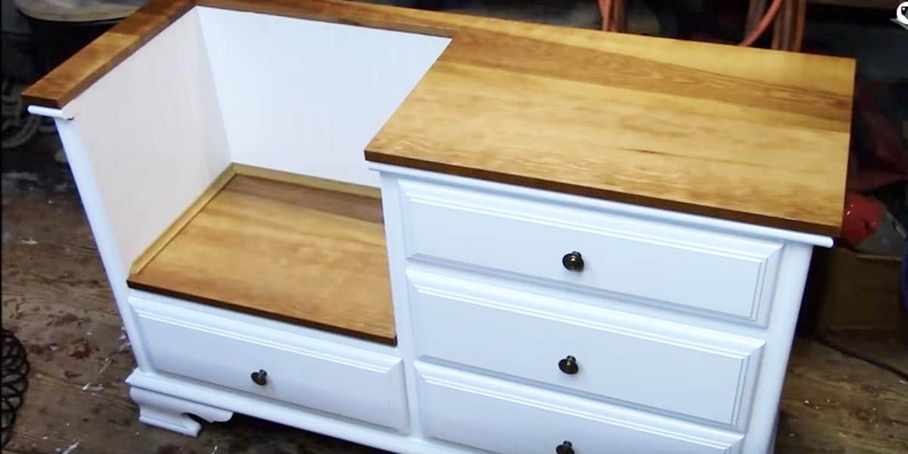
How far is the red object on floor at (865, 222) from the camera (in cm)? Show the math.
Opposite edges: (853, 192), (853, 247)
Actual size ~ 9.2 cm
Apparent size = 247 - 192 = 55 px
Focal length ~ 920 px
Distance from the camera = focal length * actual size / apparent size = 920 * 9.2 / 55 = 153.9 cm
